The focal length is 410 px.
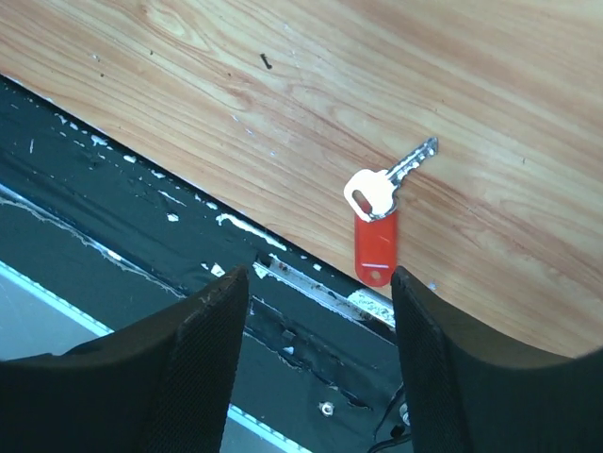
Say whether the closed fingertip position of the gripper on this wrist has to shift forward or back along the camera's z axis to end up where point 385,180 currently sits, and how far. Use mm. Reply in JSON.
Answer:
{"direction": "forward", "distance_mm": 53}

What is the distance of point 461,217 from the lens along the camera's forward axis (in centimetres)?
19.7

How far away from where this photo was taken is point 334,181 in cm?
21.3

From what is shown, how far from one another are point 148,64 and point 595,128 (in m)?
0.229

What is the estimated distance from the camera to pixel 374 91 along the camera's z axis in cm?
19.6

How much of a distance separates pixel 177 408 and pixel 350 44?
0.565ft

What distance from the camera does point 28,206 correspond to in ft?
0.910

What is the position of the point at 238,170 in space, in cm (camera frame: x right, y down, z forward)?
(-3.4, -3.1, 22.8)

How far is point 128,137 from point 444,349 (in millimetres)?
223

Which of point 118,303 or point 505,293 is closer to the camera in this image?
point 505,293

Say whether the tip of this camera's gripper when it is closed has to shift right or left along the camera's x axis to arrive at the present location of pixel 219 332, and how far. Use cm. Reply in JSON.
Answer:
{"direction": "left", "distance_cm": 3.0}

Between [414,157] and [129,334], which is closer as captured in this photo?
[129,334]

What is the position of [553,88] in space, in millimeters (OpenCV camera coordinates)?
(113, -62, 171)

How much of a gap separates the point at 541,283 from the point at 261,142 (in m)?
0.162

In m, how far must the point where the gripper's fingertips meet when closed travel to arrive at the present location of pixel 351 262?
0.076

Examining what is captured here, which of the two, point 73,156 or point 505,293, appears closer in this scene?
point 505,293

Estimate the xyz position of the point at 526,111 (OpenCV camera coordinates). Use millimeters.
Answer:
(103, -53, 177)

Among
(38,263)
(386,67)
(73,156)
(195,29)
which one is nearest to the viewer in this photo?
(386,67)

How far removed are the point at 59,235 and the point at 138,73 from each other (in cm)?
12.0

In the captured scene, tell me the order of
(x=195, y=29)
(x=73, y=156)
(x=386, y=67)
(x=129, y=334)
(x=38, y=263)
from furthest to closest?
(x=38, y=263), (x=73, y=156), (x=195, y=29), (x=386, y=67), (x=129, y=334)

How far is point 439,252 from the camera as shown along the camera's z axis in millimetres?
205

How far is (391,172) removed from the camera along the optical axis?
0.201 m

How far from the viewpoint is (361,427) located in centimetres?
24.2

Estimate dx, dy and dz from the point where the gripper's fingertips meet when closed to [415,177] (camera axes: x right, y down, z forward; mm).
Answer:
(51, -43, 50)

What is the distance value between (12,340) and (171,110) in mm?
221

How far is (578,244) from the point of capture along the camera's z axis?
7.22 inches

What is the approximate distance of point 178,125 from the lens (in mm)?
233
